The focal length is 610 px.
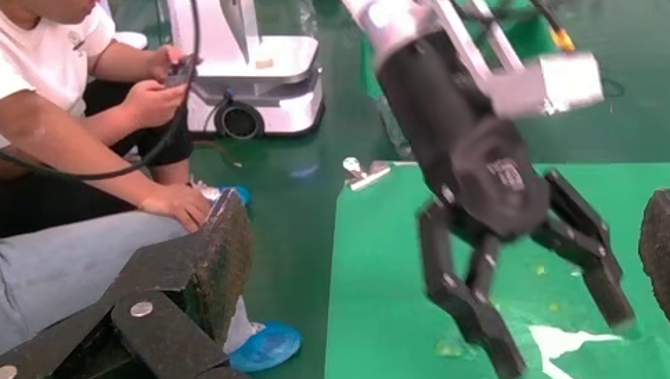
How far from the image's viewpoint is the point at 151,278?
0.11 m

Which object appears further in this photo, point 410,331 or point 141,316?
point 410,331

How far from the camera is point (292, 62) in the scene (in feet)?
7.75

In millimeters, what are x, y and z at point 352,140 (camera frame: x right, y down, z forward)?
(77, -202, 2463)

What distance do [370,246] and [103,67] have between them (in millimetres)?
929

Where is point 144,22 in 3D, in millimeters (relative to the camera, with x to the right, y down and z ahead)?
(-856, -763, 2833)

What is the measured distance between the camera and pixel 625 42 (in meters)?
2.64

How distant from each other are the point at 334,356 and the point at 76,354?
0.56m

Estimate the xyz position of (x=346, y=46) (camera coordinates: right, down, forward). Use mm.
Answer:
(70, -766, 3212)

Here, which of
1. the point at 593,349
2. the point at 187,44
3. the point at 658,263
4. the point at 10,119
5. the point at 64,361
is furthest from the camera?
the point at 187,44

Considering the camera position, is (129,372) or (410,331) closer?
(129,372)

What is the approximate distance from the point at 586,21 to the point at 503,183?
2.89 meters

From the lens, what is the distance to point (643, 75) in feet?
7.76

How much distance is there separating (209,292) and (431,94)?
27.5 centimetres

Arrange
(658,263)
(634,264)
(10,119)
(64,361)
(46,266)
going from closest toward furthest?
(64,361), (658,263), (634,264), (10,119), (46,266)

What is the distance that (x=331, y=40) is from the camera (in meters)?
3.28

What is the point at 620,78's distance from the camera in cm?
236.7

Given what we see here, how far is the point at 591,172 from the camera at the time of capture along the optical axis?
2.833 feet

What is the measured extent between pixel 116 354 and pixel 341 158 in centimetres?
225.8

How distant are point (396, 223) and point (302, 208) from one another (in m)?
1.33

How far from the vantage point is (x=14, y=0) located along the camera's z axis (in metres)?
0.97

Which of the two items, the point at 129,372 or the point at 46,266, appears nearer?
the point at 129,372

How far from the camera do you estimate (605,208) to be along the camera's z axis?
0.79 m
